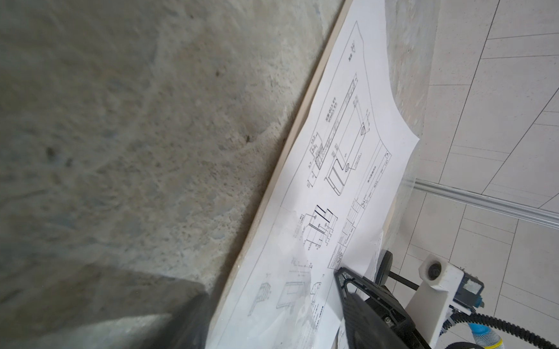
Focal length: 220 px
- how far away is point (168, 263) from the camera in this shot
(Unit: inches)
= 2.9
- How far away from the viewer does point (220, 198) sit in inches?
= 3.4
- Please tell me the depth of point (425, 27) as seen from the camera. (Unit: inches)
= 11.8
- I'm trying to tell which is farther from the camera, point (159, 320) or point (456, 277).
= point (456, 277)
- I'd like the distance from the camera to point (319, 265). (Unit: inches)
= 7.5
